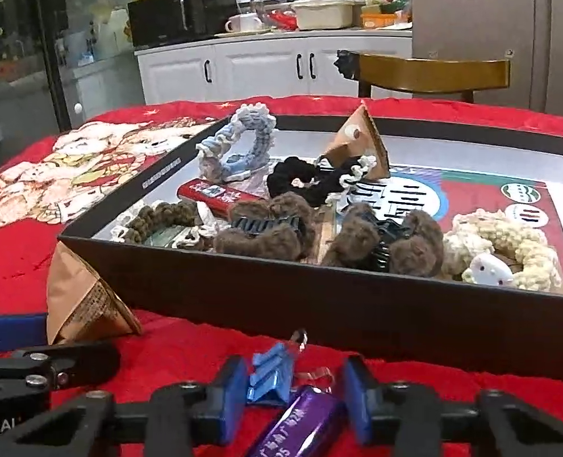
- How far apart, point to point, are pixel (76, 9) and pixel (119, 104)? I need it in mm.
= 607
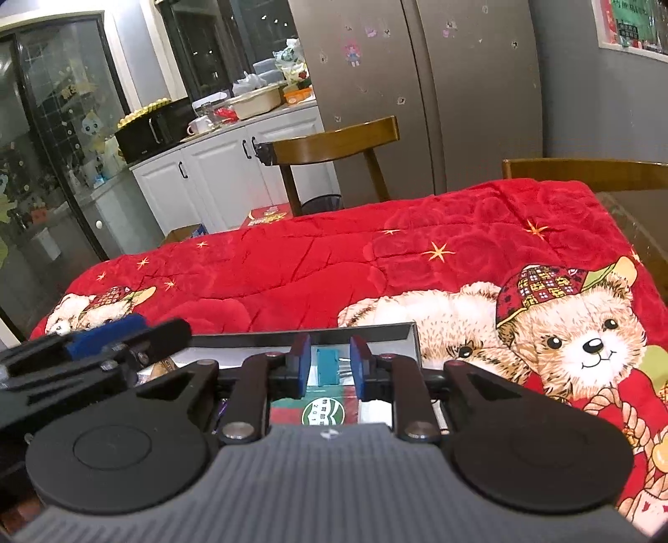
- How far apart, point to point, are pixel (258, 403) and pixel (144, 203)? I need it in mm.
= 2428
